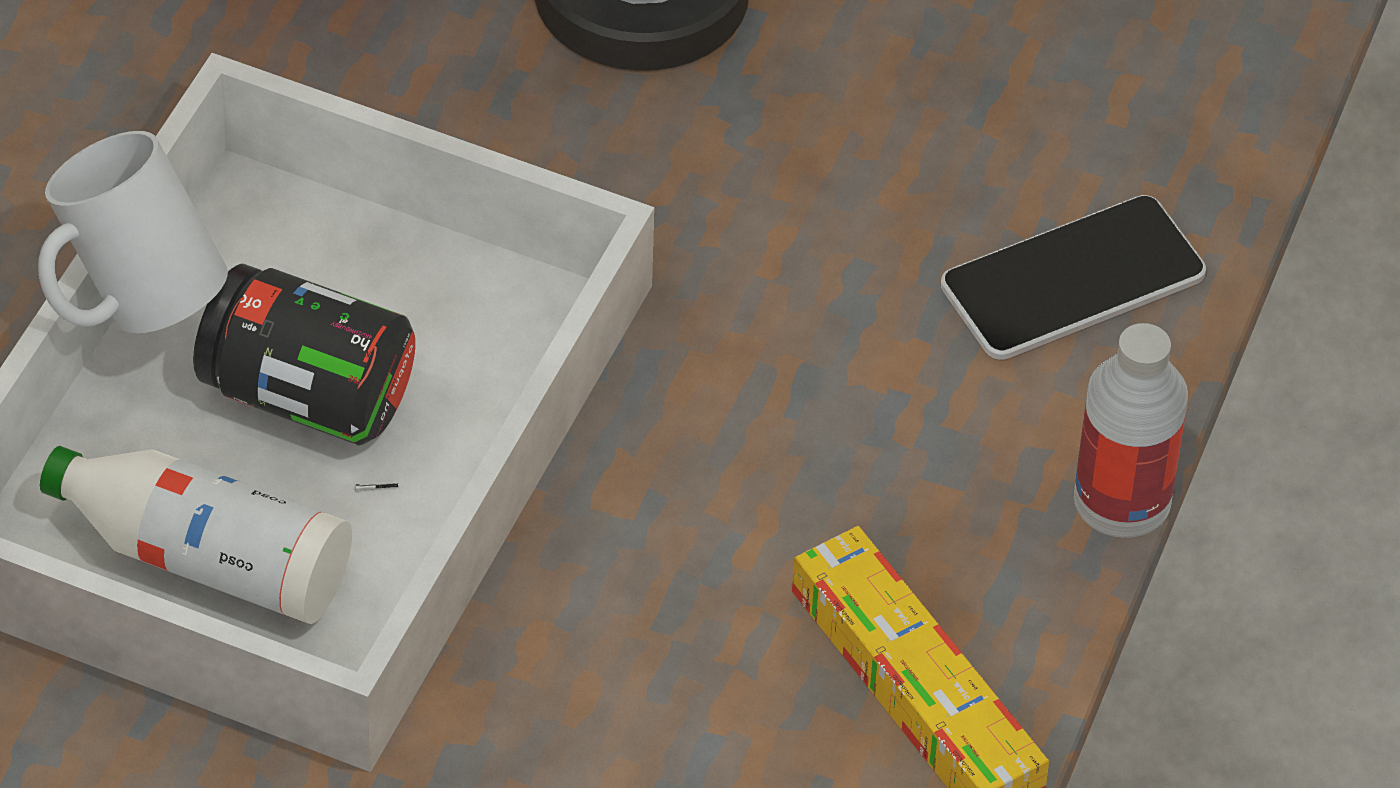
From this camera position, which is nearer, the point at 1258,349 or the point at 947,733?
the point at 947,733

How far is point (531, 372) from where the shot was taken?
3277 mm

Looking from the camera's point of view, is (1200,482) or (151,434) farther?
(1200,482)

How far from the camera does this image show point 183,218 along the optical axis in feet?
10.43

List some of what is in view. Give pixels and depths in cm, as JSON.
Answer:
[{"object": "mug", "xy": [130, 236], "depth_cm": 316.1}, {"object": "jar", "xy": [305, 353], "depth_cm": 318.6}]

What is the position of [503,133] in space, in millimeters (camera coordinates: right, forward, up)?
(-124, 3401, 165)

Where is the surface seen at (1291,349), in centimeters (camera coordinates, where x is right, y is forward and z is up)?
(46.0, 418.6, 3.5)

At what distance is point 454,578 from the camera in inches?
122.98

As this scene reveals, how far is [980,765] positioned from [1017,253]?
407mm

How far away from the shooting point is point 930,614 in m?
3.13

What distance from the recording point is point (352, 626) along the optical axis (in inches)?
124.20

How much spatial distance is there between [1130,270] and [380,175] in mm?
468

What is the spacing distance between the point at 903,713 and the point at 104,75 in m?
0.70

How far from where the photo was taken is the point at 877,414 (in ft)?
10.72

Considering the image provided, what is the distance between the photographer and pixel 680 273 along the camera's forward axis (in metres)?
3.33

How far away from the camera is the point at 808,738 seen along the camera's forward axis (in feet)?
10.23

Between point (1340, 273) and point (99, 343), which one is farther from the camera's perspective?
point (1340, 273)

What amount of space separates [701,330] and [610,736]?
309mm
